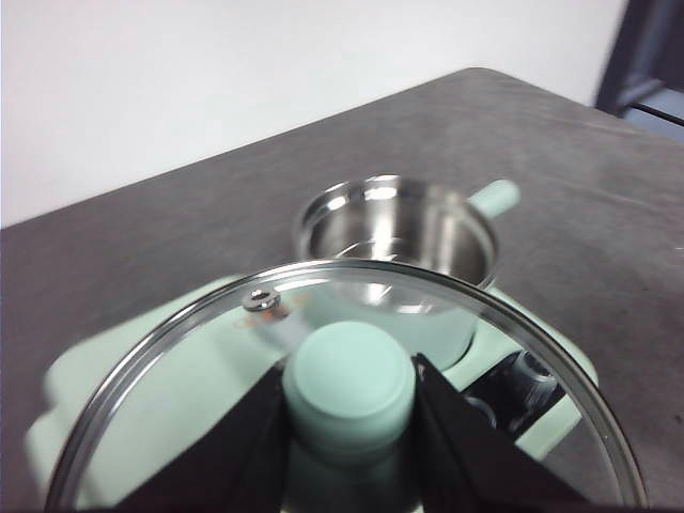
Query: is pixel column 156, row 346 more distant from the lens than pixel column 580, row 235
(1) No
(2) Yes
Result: (1)
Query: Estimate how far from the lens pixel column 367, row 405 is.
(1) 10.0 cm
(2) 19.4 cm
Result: (1)
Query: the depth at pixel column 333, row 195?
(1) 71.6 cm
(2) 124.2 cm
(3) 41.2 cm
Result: (3)
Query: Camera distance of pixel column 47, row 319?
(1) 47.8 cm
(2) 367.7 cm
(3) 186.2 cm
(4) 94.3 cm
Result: (1)
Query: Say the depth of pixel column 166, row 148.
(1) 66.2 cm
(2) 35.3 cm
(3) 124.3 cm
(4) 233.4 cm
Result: (1)
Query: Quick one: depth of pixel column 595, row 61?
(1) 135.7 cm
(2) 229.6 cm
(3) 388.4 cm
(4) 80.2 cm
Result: (1)
